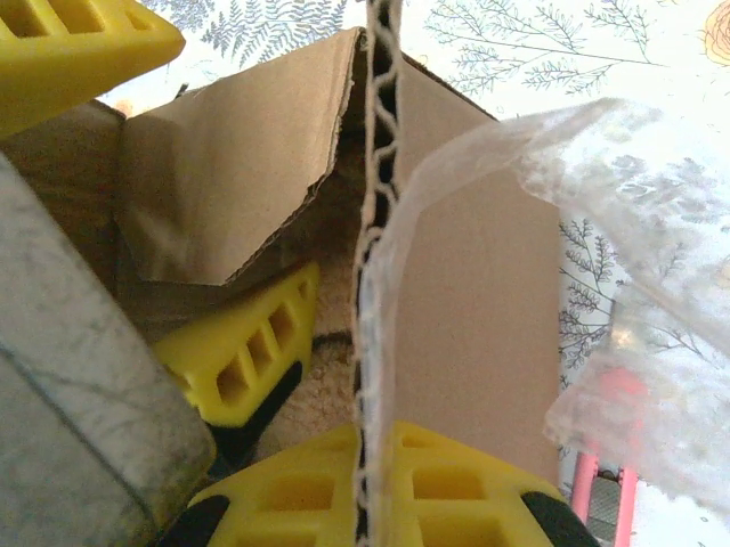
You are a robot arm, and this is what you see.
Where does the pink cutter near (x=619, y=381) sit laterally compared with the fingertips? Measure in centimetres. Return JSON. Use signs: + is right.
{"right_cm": 13.8}
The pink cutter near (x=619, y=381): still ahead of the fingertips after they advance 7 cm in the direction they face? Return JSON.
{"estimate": true}
